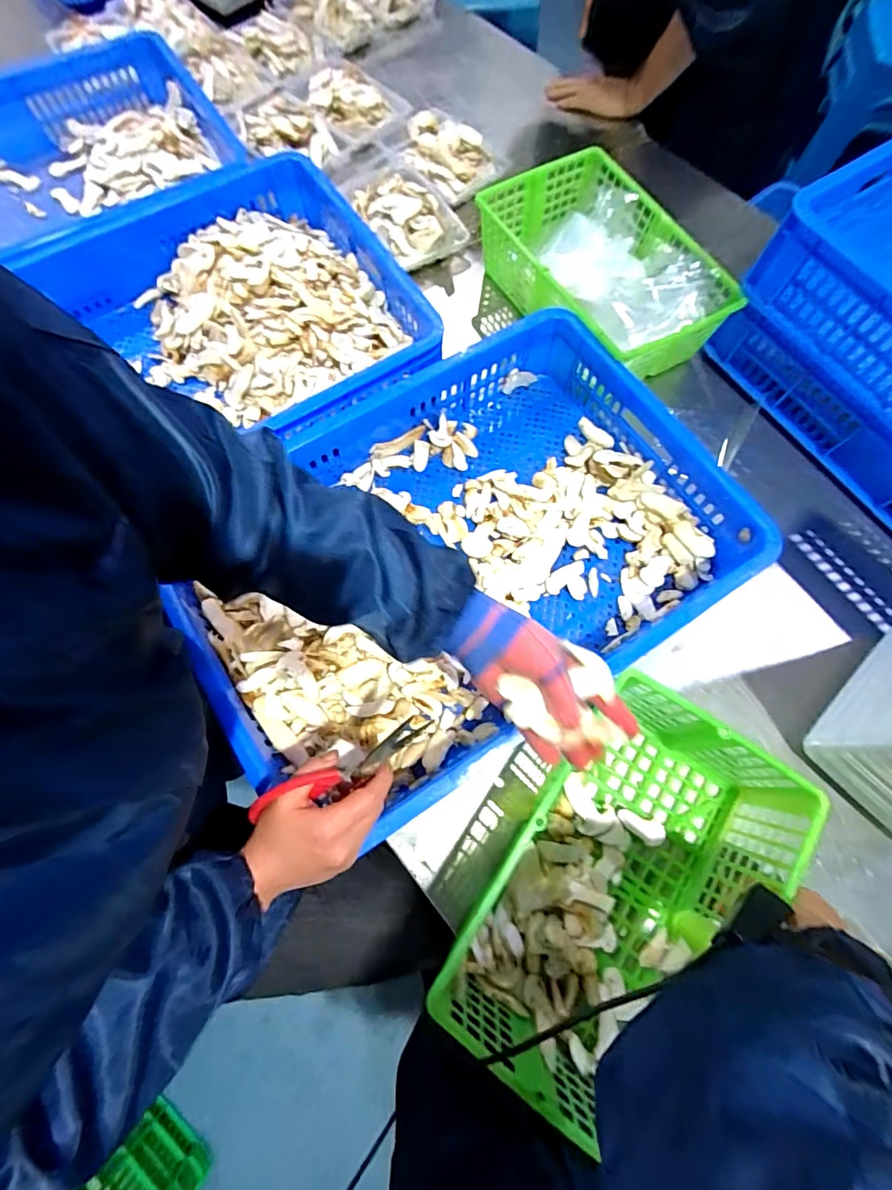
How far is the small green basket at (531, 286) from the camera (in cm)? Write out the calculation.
Edges: (509, 177), (691, 358)
Actual span ≈ 36.5 cm
Span in pixels = √((691 - 509)² + (358 - 177)²) = 257 px
Focal length ≈ 470 px
Distance = focal length × actual span / span in pixels = 470 × 36.5 / 257 = 66.8 cm
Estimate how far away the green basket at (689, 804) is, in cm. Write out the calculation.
Edges: (730, 726), (476, 1057)
Actual span ≈ 39.5 cm
Span in pixels = √((730 - 476)² + (1057 - 726)²) = 417 px
Distance = focal length × actual span / span in pixels = 470 × 39.5 / 417 = 44.5 cm
